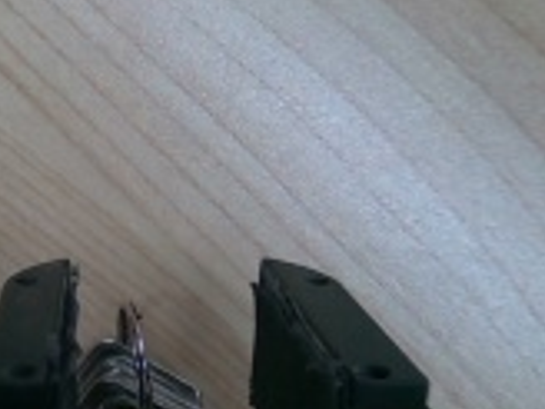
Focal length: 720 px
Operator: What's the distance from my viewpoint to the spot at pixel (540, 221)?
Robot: 13.9 centimeters
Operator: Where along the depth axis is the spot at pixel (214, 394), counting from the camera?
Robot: 13.0 centimeters
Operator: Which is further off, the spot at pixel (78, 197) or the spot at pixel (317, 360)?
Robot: the spot at pixel (78, 197)
